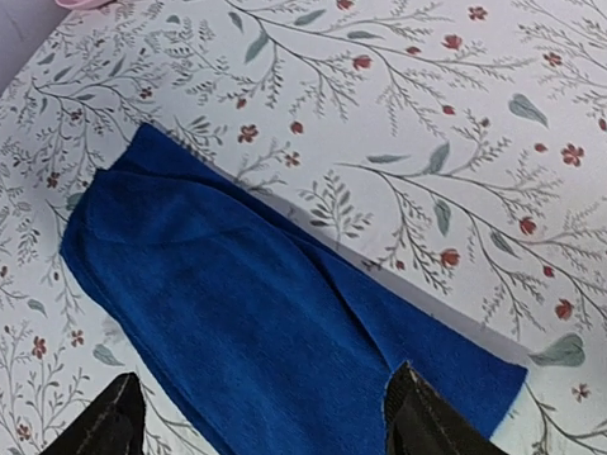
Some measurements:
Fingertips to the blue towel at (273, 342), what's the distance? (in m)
0.153
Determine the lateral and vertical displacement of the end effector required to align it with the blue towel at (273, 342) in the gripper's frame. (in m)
right by 0.007 / down by 0.105
